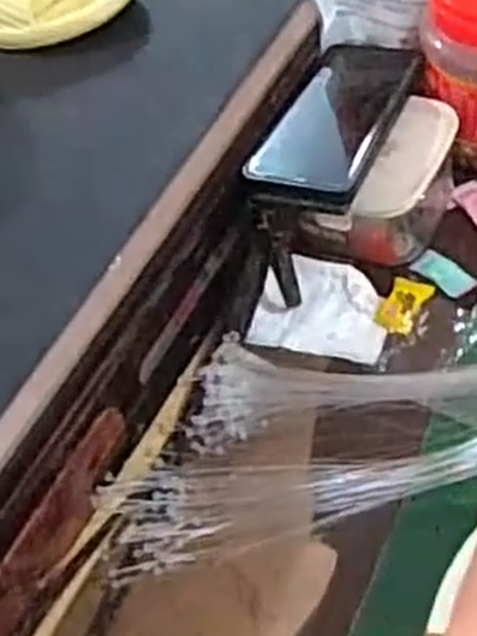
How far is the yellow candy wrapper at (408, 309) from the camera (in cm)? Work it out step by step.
Edge pixels: (419, 280), (387, 333)
Real size ≈ 4.0 cm
Size in the image = √((419 − 387)² + (333 − 280)²) = 62 px
Focal length ≈ 940 px
Depth = focal length × real size / size in the image = 940 × 4.0 / 62 = 60.6 cm
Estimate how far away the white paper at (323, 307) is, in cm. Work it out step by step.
Edge pixels: (253, 312), (387, 335)
Real size ≈ 8.9 cm
Size in the image = √((387 − 253)² + (335 − 312)²) = 136 px
Depth = focal length × real size / size in the image = 940 × 8.9 / 136 = 61.5 cm
